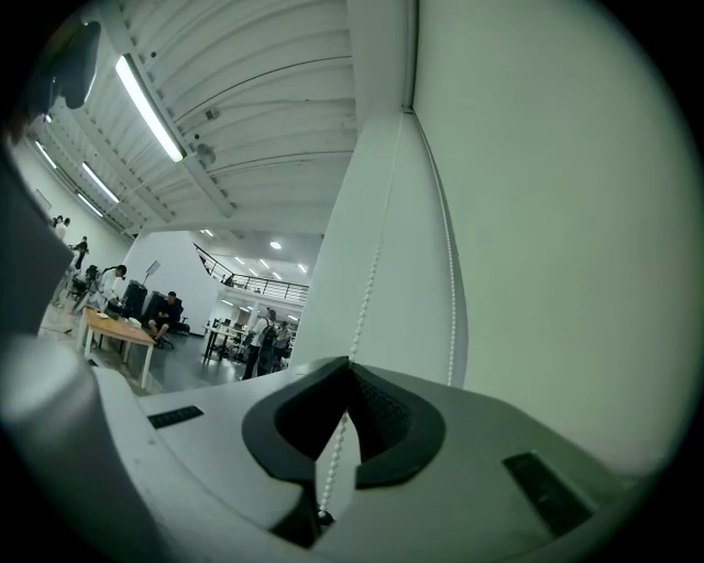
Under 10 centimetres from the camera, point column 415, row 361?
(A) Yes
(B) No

B

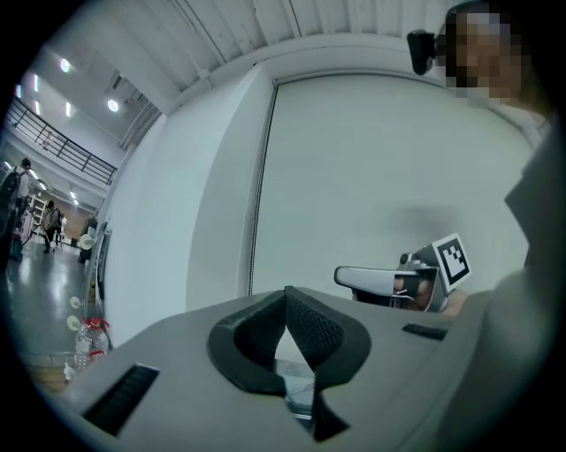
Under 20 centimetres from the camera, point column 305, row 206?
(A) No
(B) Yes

A

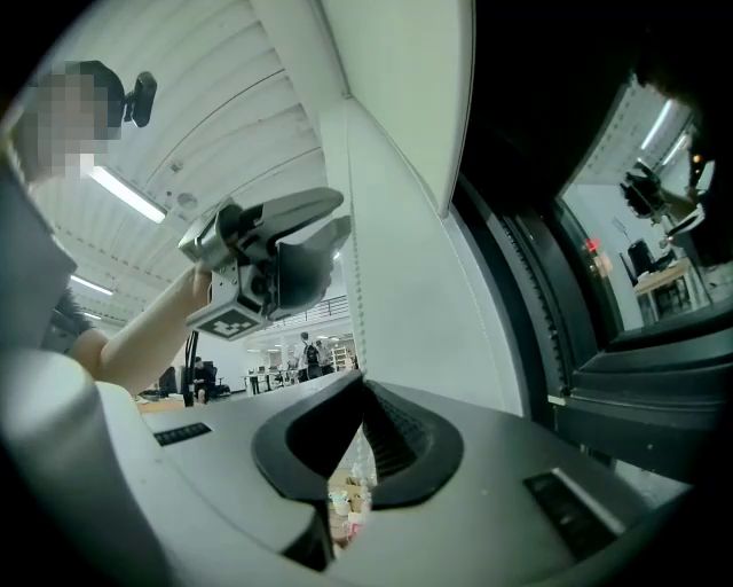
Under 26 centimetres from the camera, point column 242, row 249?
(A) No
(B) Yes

B

